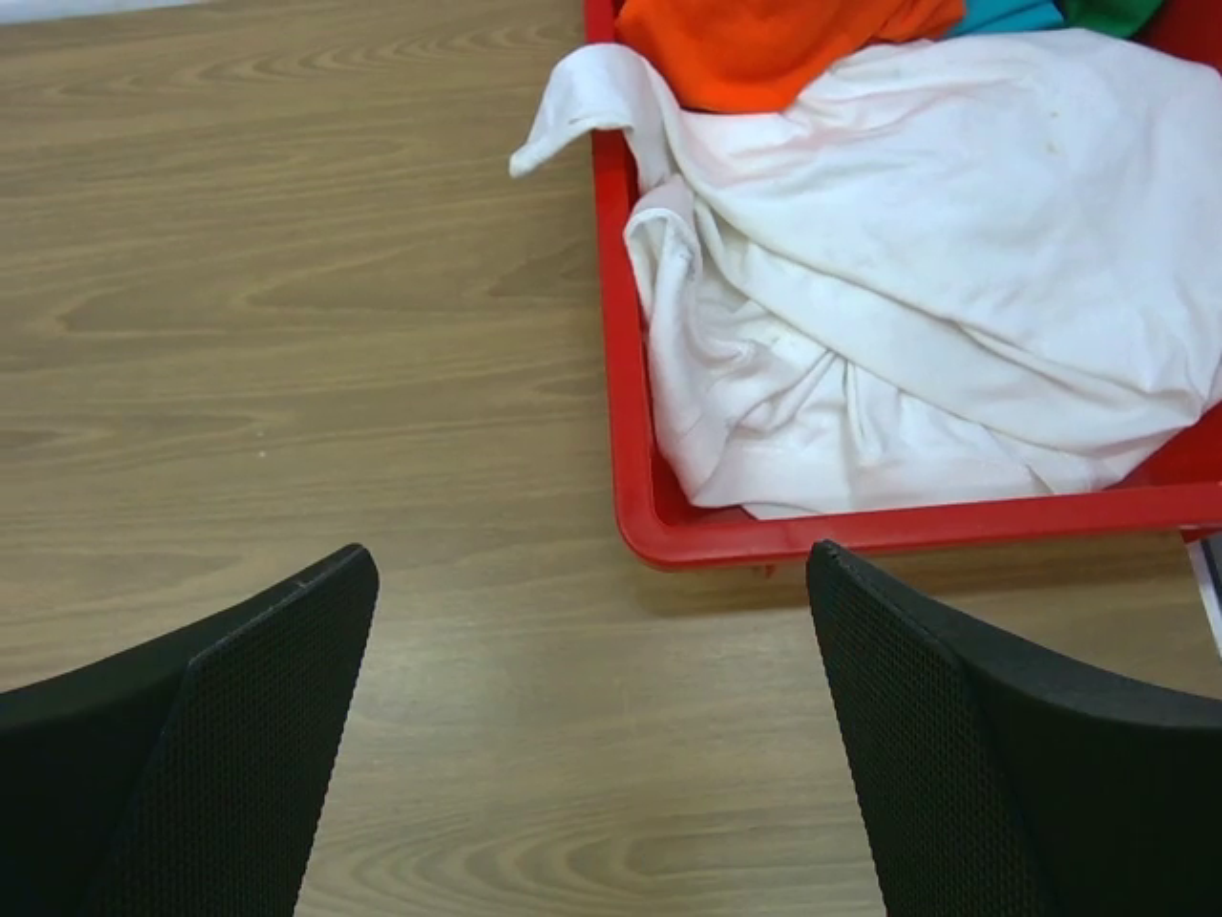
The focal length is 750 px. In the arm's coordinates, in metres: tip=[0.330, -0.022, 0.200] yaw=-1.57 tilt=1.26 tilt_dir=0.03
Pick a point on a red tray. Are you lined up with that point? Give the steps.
Red tray: at (1173, 491)
Spot straight below the gripper: (642, 671)
Gap right in the picture ≈ 0.187 m
Gap up in the picture ≈ 0.045 m
Picture right, in the arm's axes = (cos(yaw), sin(yaw)) = (cos(-1.57), sin(-1.57)) = (0.001, -1.000)
Picture up, in the arm's axes = (-sin(yaw), cos(yaw)) = (1.000, 0.001)
Move = gap right × picture right + gap up × picture up = 0.187 × (0.001, -1.000) + 0.045 × (1.000, 0.001) = (0.045, -0.187) m
Goal = tip + move = (0.330, -0.022) + (0.045, -0.187) = (0.375, -0.209) m
Length of the move = √(0.045² + (-0.187)²) = 0.192 m
Lined up (within 0.02 m)? 0.192 ≥ 0.02, so no
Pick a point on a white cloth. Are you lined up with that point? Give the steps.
White cloth: at (930, 285)
Spot straight below the gripper: (642, 671)
Gap right in the picture ≈ 0.132 m
Gap up in the picture ≈ 0.153 m
Picture right, in the arm's axes = (cos(yaw), sin(yaw)) = (cos(-1.57), sin(-1.57)) = (0.001, -1.000)
Picture up, in the arm's axes = (-sin(yaw), cos(yaw)) = (1.000, 0.001)
Move = gap right × picture right + gap up × picture up = 0.132 × (0.001, -1.000) + 0.153 × (1.000, 0.001) = (0.153, -0.132) m
Goal = tip + move = (0.330, -0.022) + (0.153, -0.132) = (0.483, -0.154) m
Length of the move = √(0.153² + (-0.132)²) = 0.202 m
Lined up (within 0.02 m)? 0.202 ≥ 0.02, so no
